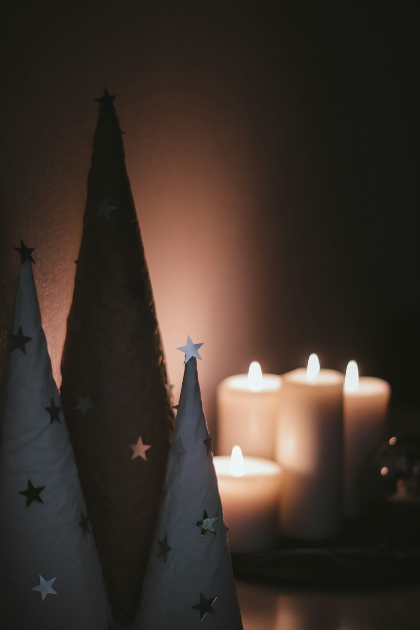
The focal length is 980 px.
In the real world, how wide is the white pillar candle near (x=310, y=452)? Answer: Roughly 6.8 cm
How much length does the white pillar candle near (x=310, y=452) have? Answer: Roughly 19.0 cm
